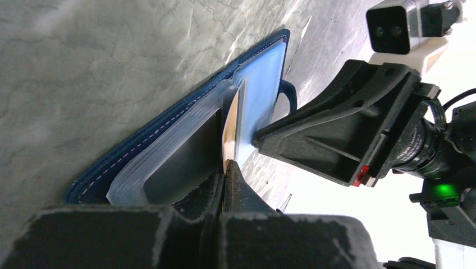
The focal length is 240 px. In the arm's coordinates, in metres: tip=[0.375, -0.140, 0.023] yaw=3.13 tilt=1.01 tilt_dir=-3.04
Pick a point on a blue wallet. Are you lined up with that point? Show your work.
Blue wallet: at (242, 72)
Where the gripper would land if lowered straight down: (207, 154)
Gap right in the picture ≈ 0.027 m
Gap up in the picture ≈ 0.047 m
Picture right, in the arm's axes = (cos(yaw), sin(yaw)) = (cos(3.13), sin(3.13)) = (-1.000, 0.012)
Picture up, in the arm's axes = (-sin(yaw), cos(yaw)) = (-0.012, -1.000)
Move = gap right · picture right + gap up · picture up = 0.027 · (-1.000, 0.012) + 0.047 · (-0.012, -1.000) = (-0.028, -0.047) m
Target = tip + move = (0.375, -0.140) + (-0.028, -0.047) = (0.347, -0.187) m
Distance to move = √((-0.028)² + (-0.047)²) = 0.055 m
Lined up (within 0.02 m)? 0.055 ≥ 0.02, so no
